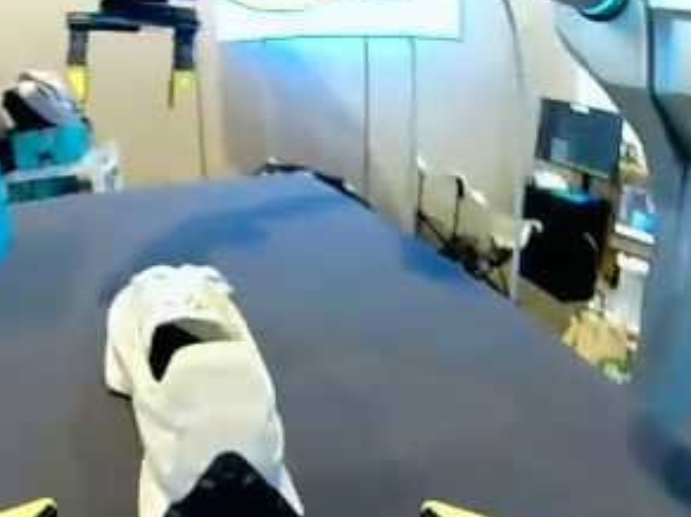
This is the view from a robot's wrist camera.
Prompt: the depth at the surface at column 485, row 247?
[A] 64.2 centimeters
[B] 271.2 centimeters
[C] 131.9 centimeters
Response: [B]

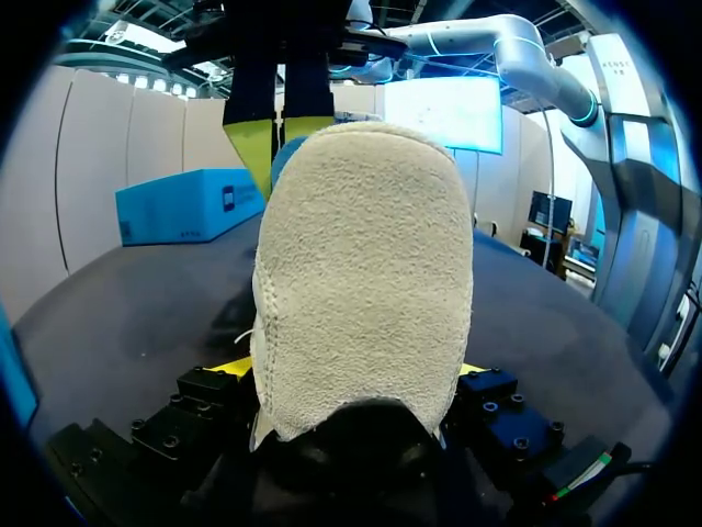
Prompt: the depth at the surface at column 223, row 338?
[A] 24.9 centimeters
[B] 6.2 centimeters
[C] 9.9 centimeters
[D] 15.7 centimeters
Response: [D]

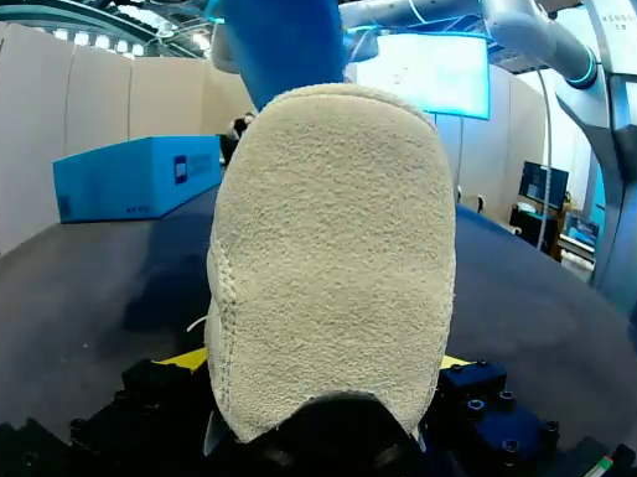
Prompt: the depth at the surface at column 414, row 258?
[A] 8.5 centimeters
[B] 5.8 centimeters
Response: [B]

